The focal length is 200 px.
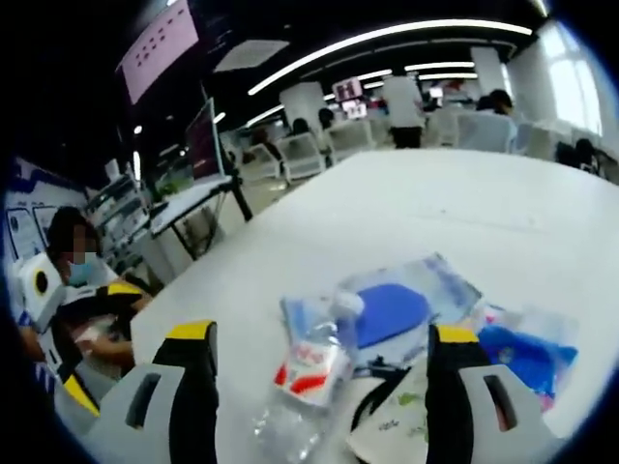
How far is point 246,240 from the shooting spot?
0.50m

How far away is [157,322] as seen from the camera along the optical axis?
302mm

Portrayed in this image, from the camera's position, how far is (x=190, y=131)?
599 millimetres

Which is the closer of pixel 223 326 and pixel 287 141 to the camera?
pixel 223 326

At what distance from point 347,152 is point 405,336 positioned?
216.9 centimetres

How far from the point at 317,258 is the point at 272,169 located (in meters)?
2.57

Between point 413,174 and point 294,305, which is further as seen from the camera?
point 413,174

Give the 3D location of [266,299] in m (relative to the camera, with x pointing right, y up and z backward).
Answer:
(-0.081, -0.098, -0.298)

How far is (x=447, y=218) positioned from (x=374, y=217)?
15.0 cm

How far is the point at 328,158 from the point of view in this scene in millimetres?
2155

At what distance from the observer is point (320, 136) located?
201.7cm

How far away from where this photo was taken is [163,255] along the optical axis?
131.3 centimetres

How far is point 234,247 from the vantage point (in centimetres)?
47.8

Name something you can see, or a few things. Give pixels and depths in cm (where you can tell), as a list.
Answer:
- bottle (309,360): 13.9 cm
- cup (395,430)
- blue bag (528,354)
- packet (399,307): 20.6 cm

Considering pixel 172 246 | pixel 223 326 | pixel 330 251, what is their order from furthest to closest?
pixel 172 246 → pixel 330 251 → pixel 223 326

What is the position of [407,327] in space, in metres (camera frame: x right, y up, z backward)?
(0.092, -0.096, -0.185)

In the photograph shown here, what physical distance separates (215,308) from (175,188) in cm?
278.8

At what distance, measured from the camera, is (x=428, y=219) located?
0.35 meters
